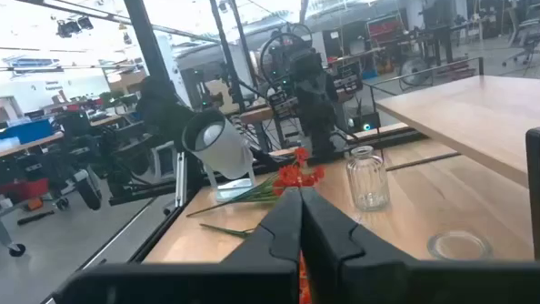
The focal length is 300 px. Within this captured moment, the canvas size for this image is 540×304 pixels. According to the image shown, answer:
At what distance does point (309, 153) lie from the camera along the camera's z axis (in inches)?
29.16

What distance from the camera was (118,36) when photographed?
392.1 cm

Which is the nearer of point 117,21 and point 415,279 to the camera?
point 415,279

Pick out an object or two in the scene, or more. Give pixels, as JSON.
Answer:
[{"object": "clear jar", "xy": [366, 178]}]

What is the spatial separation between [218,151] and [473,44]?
14.131ft

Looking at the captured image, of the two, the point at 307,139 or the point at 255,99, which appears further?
the point at 255,99

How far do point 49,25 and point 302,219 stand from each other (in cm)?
458.0

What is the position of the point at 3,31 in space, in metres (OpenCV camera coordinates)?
(-2.950, -1.333, 3.256)

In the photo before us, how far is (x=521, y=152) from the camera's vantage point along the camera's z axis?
0.21m

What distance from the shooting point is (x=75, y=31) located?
143.06 inches

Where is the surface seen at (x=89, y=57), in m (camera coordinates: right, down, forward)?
(-2.342, -1.223, 3.803)

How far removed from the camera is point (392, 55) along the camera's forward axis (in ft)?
12.93

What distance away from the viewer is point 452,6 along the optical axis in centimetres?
369.0

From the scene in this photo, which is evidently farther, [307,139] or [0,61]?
[0,61]

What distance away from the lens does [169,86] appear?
0.71 meters

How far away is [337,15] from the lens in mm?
3745

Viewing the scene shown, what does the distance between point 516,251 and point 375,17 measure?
409.6cm

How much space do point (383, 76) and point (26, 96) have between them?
4.46 m
